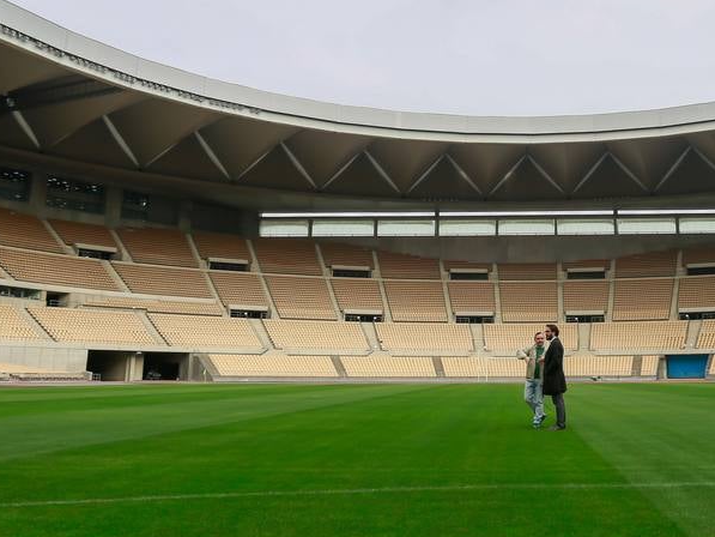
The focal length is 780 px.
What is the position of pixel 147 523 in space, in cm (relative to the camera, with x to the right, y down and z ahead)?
(-112, 140, 492)

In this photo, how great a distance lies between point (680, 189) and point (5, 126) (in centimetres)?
3859

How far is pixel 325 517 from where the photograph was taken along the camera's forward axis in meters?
4.95

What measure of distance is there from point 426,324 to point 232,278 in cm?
1208

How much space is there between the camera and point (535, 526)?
4351 mm

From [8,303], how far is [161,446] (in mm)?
34325

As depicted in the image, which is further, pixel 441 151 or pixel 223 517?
pixel 441 151

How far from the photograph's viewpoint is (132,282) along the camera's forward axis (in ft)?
152

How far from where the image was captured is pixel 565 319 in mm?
48535

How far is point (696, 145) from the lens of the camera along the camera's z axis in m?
42.4

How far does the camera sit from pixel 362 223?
55.6m

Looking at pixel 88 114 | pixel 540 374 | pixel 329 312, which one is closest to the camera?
pixel 540 374

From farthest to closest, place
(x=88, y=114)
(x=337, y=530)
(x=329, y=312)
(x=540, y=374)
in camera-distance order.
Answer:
1. (x=329, y=312)
2. (x=88, y=114)
3. (x=540, y=374)
4. (x=337, y=530)

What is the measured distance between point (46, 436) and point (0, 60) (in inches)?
1139

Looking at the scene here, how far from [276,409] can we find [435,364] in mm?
28853

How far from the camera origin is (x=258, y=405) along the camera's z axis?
55.3 ft

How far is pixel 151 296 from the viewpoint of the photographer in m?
46.2

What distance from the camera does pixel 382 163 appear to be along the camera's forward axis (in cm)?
4816

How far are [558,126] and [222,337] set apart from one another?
2162 cm

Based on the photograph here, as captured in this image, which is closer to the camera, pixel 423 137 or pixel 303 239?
pixel 423 137

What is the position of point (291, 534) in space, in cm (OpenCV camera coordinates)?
(-30, 138, 450)

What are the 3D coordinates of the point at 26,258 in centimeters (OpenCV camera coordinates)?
(-1628, -86, 4379)

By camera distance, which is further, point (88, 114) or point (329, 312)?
point (329, 312)
